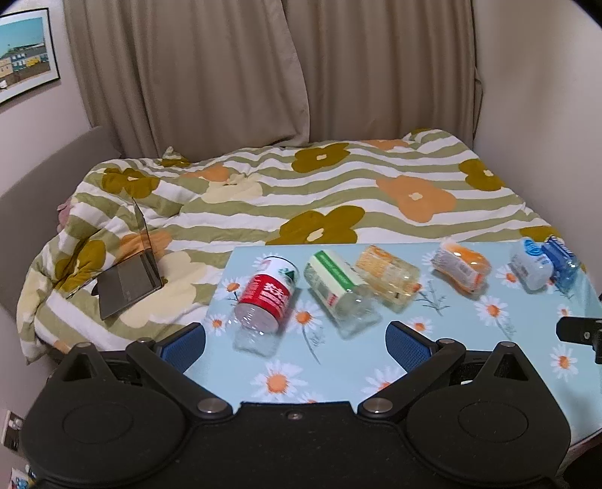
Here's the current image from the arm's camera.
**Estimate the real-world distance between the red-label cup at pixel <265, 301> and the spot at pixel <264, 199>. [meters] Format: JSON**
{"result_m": 0.767}

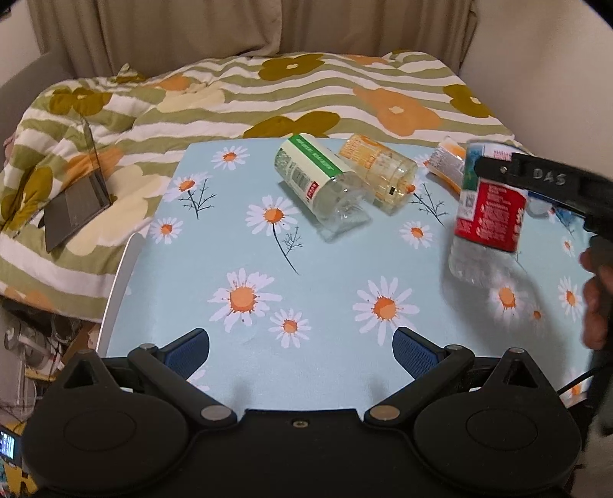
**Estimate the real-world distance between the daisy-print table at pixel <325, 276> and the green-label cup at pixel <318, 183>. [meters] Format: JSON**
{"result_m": 0.087}

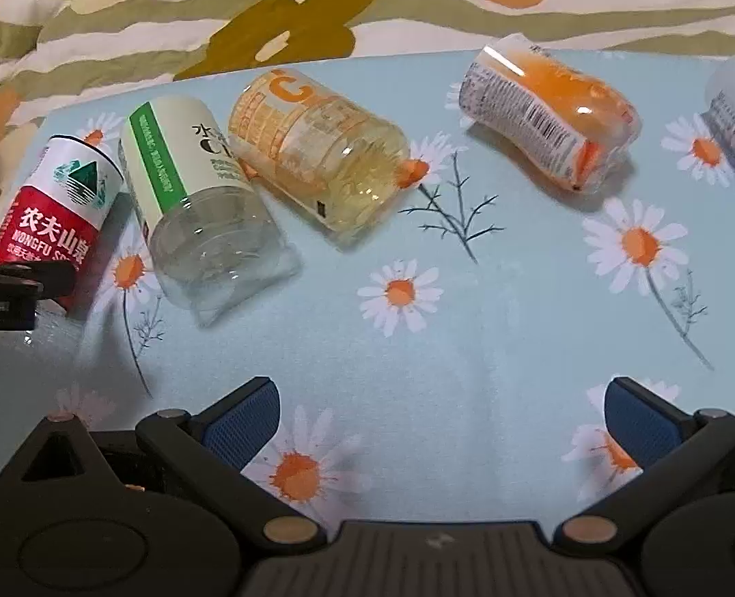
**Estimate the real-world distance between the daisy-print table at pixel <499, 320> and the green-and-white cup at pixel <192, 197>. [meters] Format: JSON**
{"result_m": 0.155}

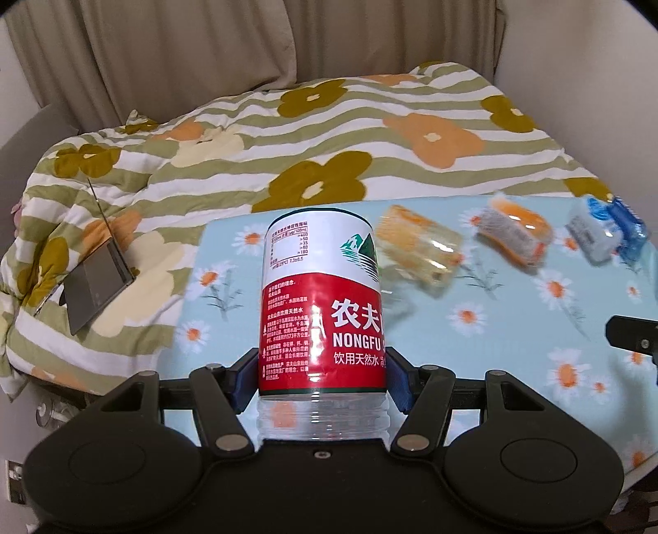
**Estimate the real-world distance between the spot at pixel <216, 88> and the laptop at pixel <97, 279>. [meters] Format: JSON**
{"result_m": 1.046}

